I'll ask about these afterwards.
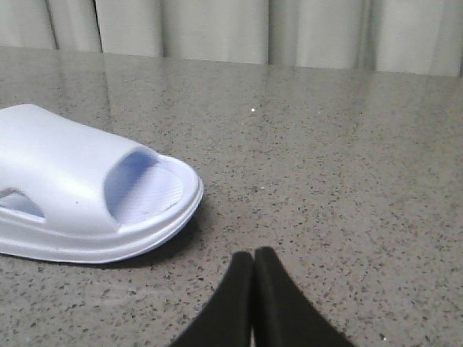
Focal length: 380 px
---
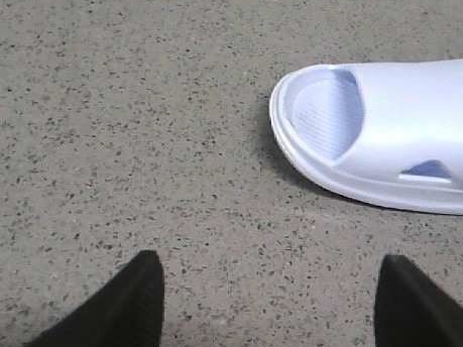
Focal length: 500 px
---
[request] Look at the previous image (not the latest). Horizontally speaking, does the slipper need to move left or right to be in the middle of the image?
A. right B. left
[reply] A
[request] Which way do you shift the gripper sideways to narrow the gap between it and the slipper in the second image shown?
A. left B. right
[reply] B
